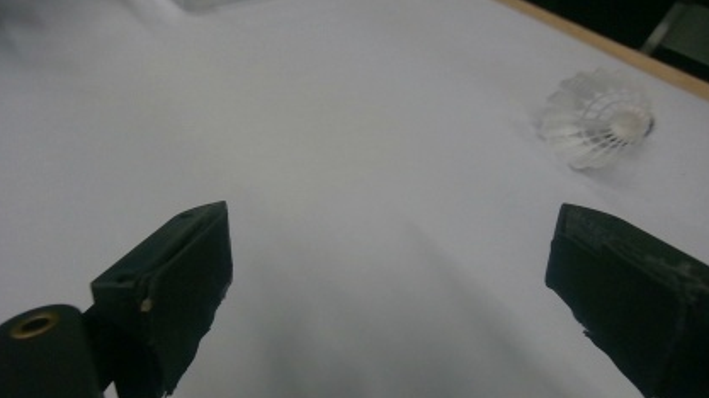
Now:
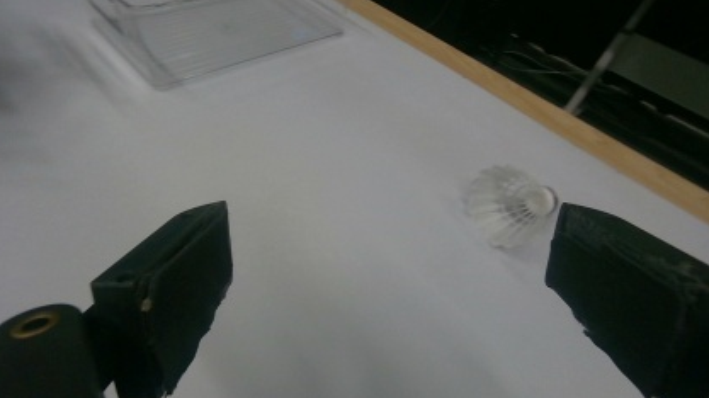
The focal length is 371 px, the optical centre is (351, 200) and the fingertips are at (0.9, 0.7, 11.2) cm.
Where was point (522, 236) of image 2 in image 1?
[609, 160]
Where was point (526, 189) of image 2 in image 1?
[612, 109]
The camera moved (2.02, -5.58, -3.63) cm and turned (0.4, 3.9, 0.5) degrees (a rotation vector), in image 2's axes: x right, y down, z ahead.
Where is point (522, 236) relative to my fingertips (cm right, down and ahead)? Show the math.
In image 1: (609, 160)
Lens distortion: small
With the camera's turn undone = (609, 160) rotated by (-0.4, -3.9, -0.5) degrees = (573, 162)
Shift in y = 162 - 236 = -74 px
Pixels from centre = 162 - 200 = -38 px
Depth = (focal length * move down - pixels from centre * move ahead) / shift = (371 * (-5.58) - (-38) * (-3.63)) / (-74) = (-2070.18 - 137.94) / (-74) = -2208.12 / (-74) = 29.8 cm
Right of the camera: about 13.9 cm
Down from the camera: about 3.0 cm
From the fingertips = (right, down, depth) - fingertips = (13.9, 3.0, 29.8) - (0.9, 0.7, 11.2) = (13.0, 2.3, 18.6) cm
Between the fingers? no
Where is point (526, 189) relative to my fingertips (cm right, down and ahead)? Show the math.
In image 1: (612, 109)
Lens distortion: small
With the camera's turn undone = (612, 109) rotated by (-0.4, -3.9, -0.5) degrees = (575, 114)
Shift in y = 114 - 189 = -75 px
Pixels from centre = 114 - 200 = -86 px
Depth = (focal length * move down - pixels from centre * move ahead) / shift = (371 * (-5.58) - (-86) * (-3.63)) / (-75) = (-2070.18 - 312.18) / (-75) = -2382.36 / (-75) = 31.8 cm
Right of the camera = (x - centre x) * depth / focal length = (526 - 351) * 31.8 / 371 = 15.0 cm
Down from the camera = (y - centre y) * depth / focal length = (189 - 200) * 31.8 / 371 = -0.9 cm
From the fingertips = (right, down, depth) - fingertips = (15.0, -0.9, 31.8) - (0.9, 0.7, 11.2) = (14.1, -1.6, 20.6) cm
Between the fingers? no
